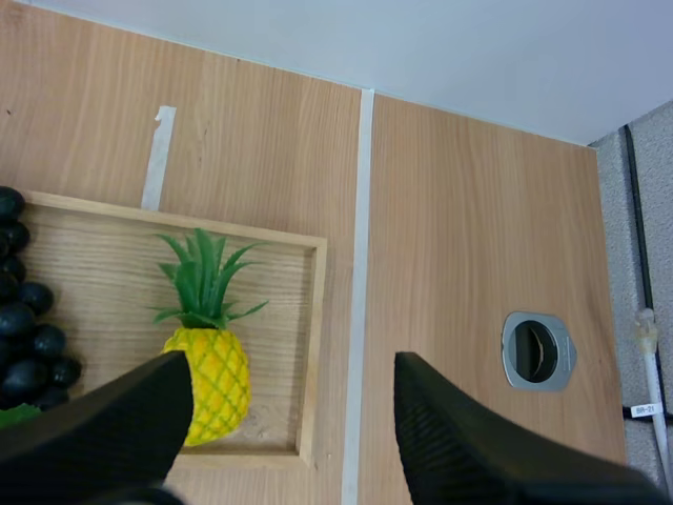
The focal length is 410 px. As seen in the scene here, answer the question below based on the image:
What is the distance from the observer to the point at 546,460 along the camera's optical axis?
6.1 cm

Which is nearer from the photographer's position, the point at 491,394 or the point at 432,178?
the point at 491,394

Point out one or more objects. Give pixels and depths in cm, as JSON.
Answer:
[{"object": "pineapple", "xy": [220, 384], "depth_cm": 22.7}]

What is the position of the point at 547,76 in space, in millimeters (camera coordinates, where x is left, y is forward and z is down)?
(-175, 340, -152)

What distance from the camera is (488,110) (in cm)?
39.1

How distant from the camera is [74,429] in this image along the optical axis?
71 mm

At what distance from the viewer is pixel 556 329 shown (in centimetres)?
37.8

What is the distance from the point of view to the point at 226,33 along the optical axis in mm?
317

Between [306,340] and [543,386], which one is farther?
[543,386]

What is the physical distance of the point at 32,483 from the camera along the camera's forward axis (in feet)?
0.203

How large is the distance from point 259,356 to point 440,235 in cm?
18.7

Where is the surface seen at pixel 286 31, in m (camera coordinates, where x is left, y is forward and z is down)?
(0.040, 0.310, -0.173)

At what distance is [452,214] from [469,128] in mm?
94

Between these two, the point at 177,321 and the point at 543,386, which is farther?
the point at 543,386

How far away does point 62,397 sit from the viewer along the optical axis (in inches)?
8.99

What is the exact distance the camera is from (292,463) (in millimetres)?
267

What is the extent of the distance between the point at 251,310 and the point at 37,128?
0.204 metres

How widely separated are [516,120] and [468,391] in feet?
0.872
